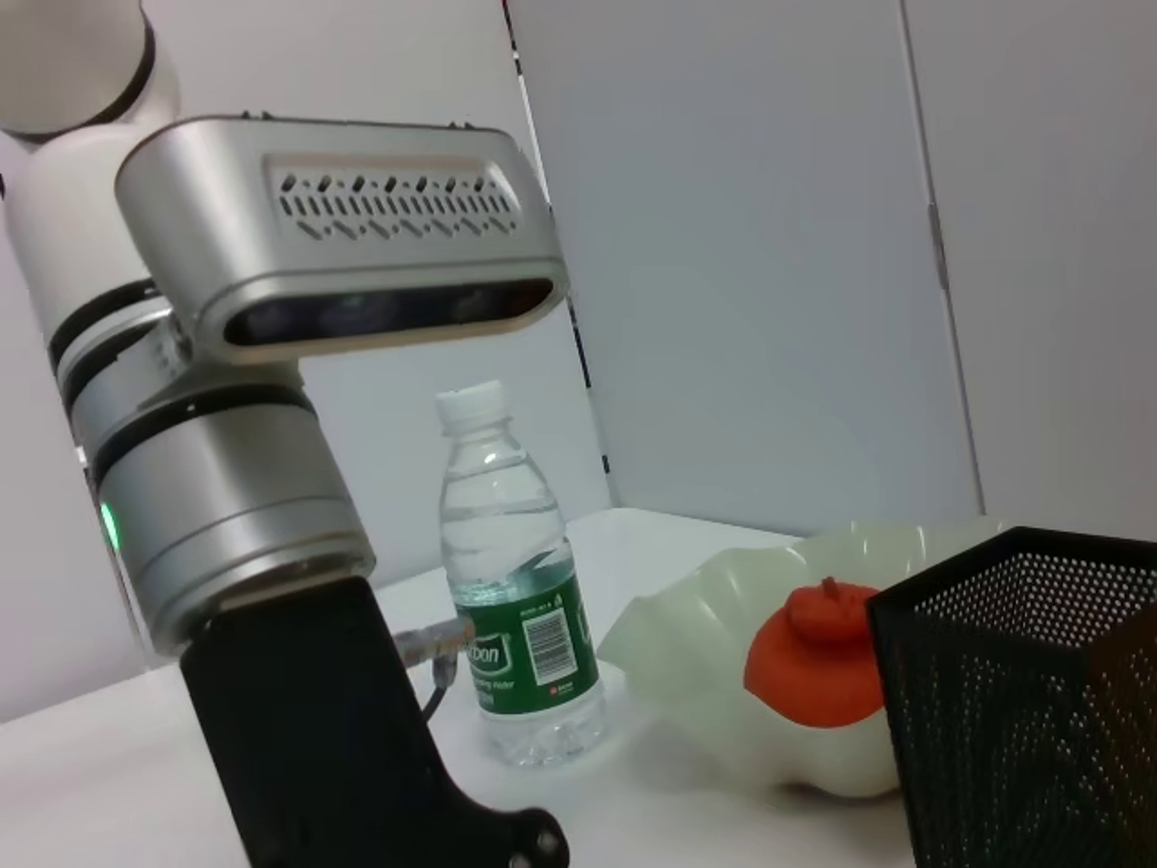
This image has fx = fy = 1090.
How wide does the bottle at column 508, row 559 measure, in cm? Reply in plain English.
About 5.8 cm, judging by the image.
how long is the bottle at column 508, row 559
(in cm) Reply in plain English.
17.8 cm end to end.
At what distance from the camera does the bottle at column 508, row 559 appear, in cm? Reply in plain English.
The camera is 49.7 cm from the bottle at column 508, row 559.
